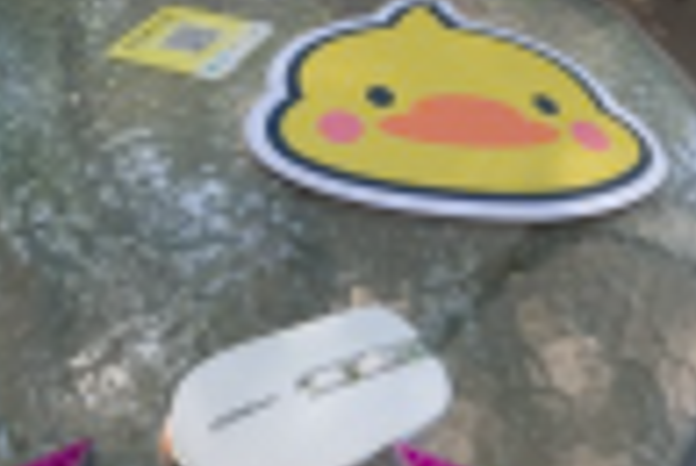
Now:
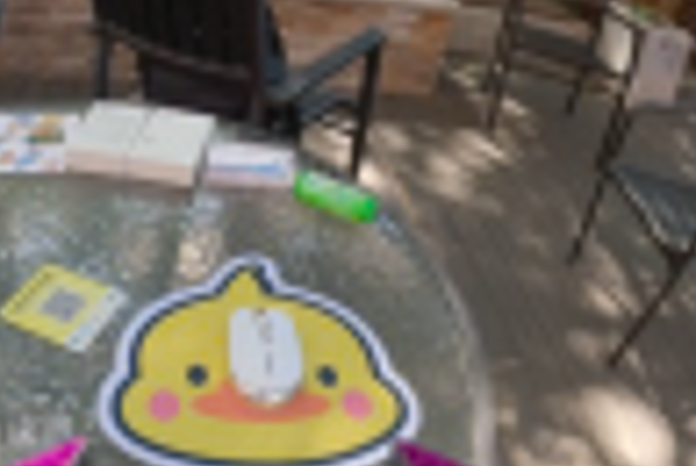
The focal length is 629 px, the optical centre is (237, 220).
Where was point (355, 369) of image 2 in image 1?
[576, 102]
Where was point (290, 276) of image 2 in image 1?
[473, 14]
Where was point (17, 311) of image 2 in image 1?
[134, 48]
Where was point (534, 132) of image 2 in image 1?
[652, 12]
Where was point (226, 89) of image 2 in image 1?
out of view
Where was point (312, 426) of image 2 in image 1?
[537, 155]
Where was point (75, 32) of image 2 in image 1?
out of view
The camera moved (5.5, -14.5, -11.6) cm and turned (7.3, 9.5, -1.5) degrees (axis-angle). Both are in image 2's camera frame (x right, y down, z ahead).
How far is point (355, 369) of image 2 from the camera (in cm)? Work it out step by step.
In image 1: (576, 102)
Lens distortion: too large to triangulate
Depth by eye ≈ 50.1 cm
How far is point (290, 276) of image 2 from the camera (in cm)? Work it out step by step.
In image 1: (473, 14)
Lens distortion: too large to triangulate
Depth by eye ≈ 59.0 cm
